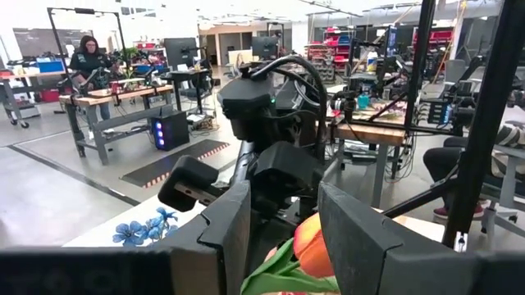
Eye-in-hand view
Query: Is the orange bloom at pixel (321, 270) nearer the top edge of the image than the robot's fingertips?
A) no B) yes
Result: A
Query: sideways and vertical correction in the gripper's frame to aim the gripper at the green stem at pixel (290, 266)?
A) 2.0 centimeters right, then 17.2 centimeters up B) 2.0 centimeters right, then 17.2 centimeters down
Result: B
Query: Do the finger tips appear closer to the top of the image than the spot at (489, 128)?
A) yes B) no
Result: B
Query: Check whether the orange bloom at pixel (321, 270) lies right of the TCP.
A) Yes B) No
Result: A
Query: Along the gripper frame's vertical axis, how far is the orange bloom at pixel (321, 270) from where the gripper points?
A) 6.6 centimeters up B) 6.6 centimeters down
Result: B
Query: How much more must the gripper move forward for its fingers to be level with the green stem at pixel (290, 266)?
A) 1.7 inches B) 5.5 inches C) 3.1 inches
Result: B
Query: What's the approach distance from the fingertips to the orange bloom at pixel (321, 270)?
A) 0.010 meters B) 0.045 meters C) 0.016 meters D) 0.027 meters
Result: D
